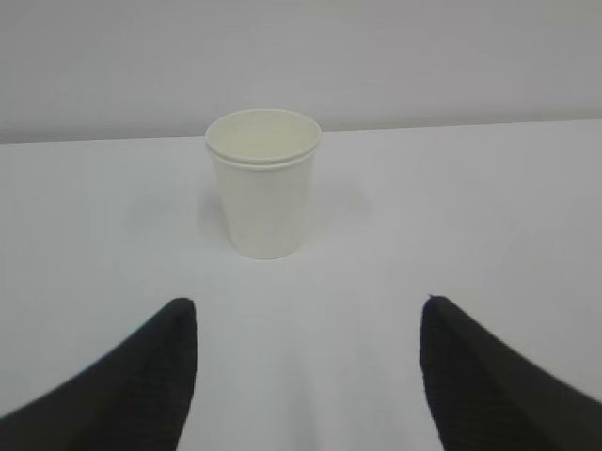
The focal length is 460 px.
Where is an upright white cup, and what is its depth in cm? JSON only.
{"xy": [262, 184], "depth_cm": 27.6}
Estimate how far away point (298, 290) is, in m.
0.298
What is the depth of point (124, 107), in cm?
47.5
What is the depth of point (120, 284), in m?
0.300
